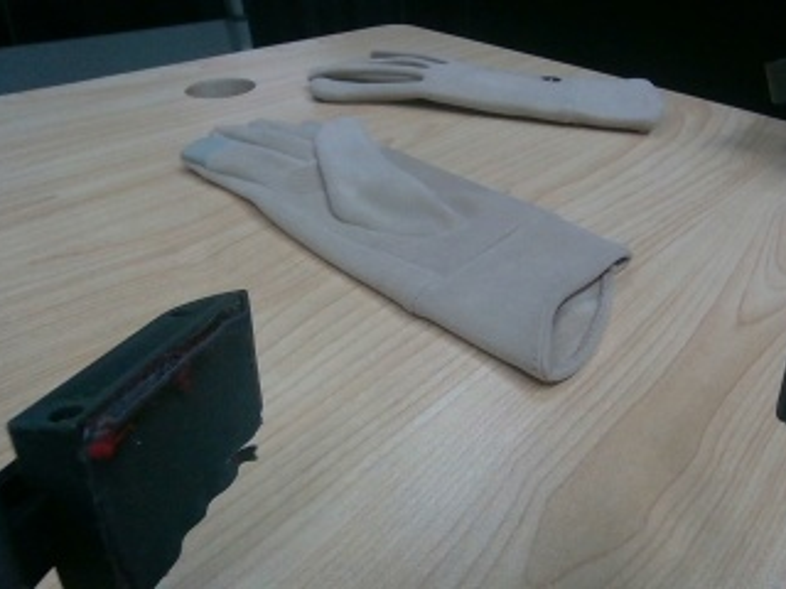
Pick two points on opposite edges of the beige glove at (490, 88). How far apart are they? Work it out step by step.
Actual size: about 24.7 cm
Opposite edges: (313, 72), (663, 105)
Size in pixels = sqrt((663 - 313)^2 + (105 - 72)^2) = 352 px
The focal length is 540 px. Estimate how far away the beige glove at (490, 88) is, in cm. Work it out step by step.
Distance from the camera = focal length * actual size / size in pixels = 540 * 24.7 / 352 = 37.9 cm
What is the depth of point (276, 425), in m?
0.158
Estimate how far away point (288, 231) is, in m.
0.240
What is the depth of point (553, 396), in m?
0.170
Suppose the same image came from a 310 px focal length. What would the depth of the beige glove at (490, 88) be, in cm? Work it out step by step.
Distance from the camera = focal length * actual size / size in pixels = 310 * 24.7 / 352 = 21.8 cm
